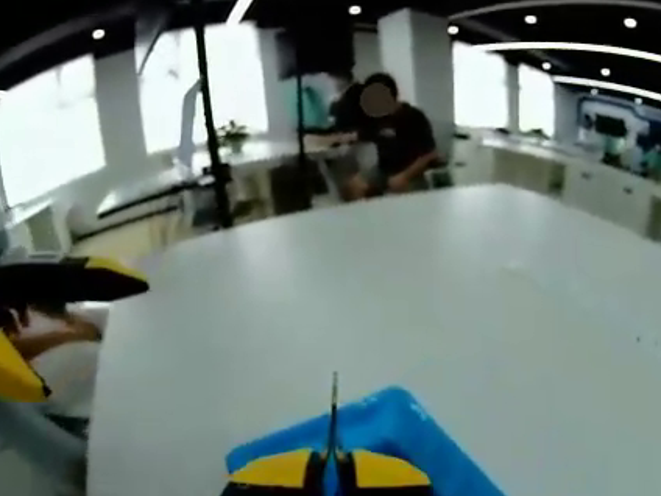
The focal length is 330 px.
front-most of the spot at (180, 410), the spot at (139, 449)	the spot at (139, 449)
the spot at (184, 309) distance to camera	40.7 centimeters
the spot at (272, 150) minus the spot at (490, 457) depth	219.0 centimeters
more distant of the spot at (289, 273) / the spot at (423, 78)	the spot at (423, 78)
